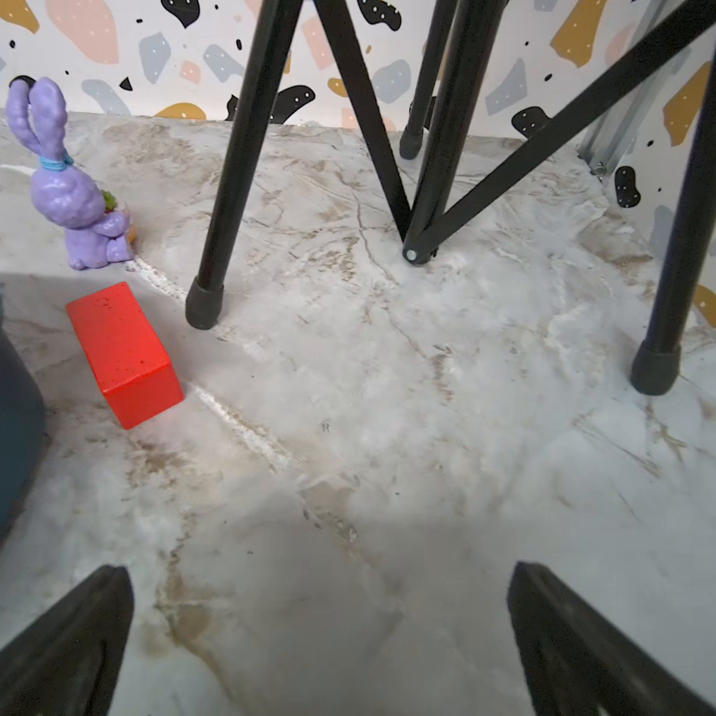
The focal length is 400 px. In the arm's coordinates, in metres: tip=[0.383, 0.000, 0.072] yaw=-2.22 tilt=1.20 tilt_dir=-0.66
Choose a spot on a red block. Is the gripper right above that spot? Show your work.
Red block: at (130, 361)
Going straight down, the gripper lands at: (318, 632)
Offset right in the picture ≈ -0.081 m
Offset up in the picture ≈ 0.083 m
Picture right, in the arm's axes = (cos(yaw), sin(yaw)) = (cos(-2.22), sin(-2.22)) = (-0.605, -0.797)
Picture up, in the arm's axes = (-sin(yaw), cos(yaw)) = (0.797, -0.605)
Move = offset right · picture right + offset up · picture up = -0.081 · (-0.605, -0.797) + 0.083 · (0.797, -0.605) = (0.115, 0.014) m
Target = tip + move = (0.383, 0.000) + (0.115, 0.014) = (0.498, 0.014) m
Length of the move = √(0.115² + 0.014²) = 0.116 m
Lined up (within 0.02 m)? 0.116 ≥ 0.02, so no
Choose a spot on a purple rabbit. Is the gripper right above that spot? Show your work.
Purple rabbit: at (66, 195)
Going straight down, the gripper lands at: (318, 632)
Offset right in the picture ≈ -0.135 m
Offset up in the picture ≈ 0.168 m
Picture right, in the arm's axes = (cos(yaw), sin(yaw)) = (cos(-2.22), sin(-2.22)) = (-0.605, -0.797)
Picture up, in the arm's axes = (-sin(yaw), cos(yaw)) = (0.797, -0.605)
Move = offset right · picture right + offset up · picture up = -0.135 · (-0.605, -0.797) + 0.168 · (0.797, -0.605) = (0.216, 0.006) m
Target = tip + move = (0.383, 0.000) + (0.216, 0.006) = (0.599, 0.006) m
Length of the move = √(0.216² + 0.006²) = 0.216 m
Lined up (within 0.02 m)? 0.216 ≥ 0.02, so no
